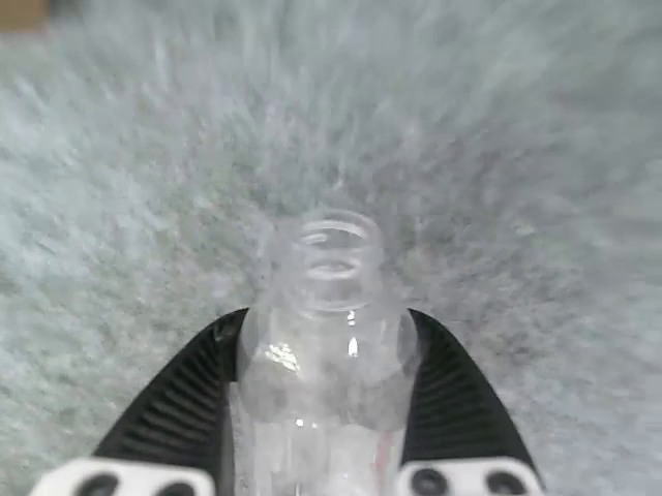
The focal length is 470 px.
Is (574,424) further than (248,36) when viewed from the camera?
Yes

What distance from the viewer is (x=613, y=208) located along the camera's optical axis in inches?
4.92

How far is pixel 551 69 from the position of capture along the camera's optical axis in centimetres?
11.0

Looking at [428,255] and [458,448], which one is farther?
[428,255]

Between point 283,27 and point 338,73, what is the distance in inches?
0.64

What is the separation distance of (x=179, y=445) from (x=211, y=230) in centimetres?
6.6

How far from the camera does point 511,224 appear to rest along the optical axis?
13.0 centimetres

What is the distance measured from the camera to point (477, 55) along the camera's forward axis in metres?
0.11

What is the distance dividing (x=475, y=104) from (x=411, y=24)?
0.03 meters

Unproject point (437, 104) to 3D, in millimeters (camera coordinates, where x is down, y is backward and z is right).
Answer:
(-36, -115, 24)

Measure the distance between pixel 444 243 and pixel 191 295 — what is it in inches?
3.11

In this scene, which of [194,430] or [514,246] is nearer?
[194,430]

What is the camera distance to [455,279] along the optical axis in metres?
0.14

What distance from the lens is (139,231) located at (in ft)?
0.45

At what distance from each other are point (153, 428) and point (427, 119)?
92 mm

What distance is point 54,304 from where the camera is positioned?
0.496 feet

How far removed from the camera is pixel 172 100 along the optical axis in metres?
0.12

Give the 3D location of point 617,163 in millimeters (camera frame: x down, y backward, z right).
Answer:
(-22, -119, 71)

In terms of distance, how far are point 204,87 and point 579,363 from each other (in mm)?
140

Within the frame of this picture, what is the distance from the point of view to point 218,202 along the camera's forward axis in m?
0.13

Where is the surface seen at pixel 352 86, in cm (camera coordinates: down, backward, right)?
(-4.0, -11.5, 0.3)
